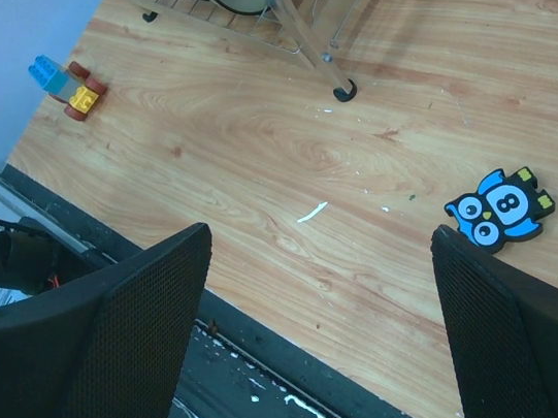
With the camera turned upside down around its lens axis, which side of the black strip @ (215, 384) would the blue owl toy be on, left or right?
left
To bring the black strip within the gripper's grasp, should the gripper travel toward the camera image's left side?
yes
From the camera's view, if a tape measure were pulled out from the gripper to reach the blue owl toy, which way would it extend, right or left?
right
